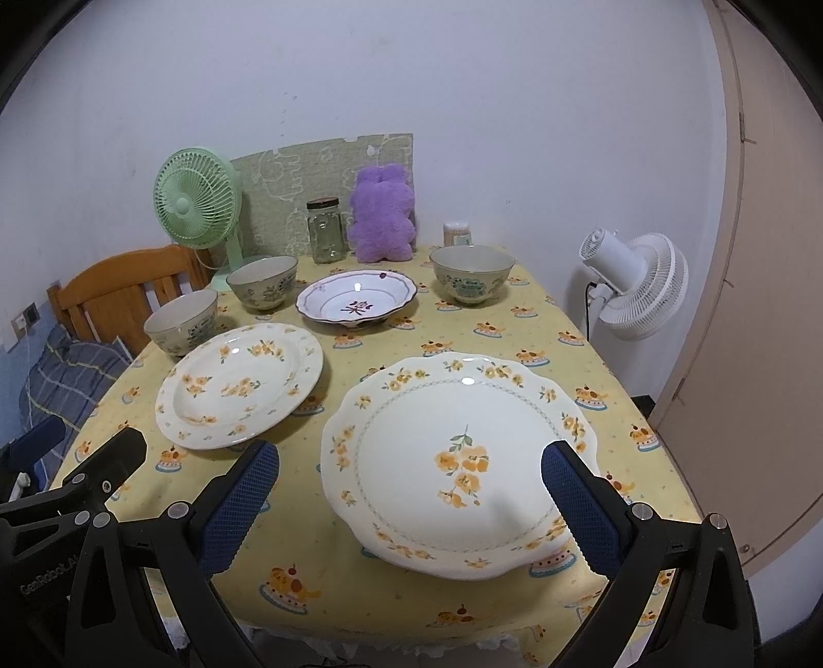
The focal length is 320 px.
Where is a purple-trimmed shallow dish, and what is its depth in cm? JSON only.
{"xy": [356, 301], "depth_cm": 48.7}
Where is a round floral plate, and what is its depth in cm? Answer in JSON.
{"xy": [239, 383], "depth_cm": 33.1}
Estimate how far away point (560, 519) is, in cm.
17.2
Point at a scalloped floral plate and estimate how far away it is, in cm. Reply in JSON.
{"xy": [458, 463], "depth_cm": 24.2}
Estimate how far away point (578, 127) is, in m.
0.555
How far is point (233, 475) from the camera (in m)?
0.080
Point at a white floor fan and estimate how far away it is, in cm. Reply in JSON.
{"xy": [636, 285], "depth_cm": 57.9}
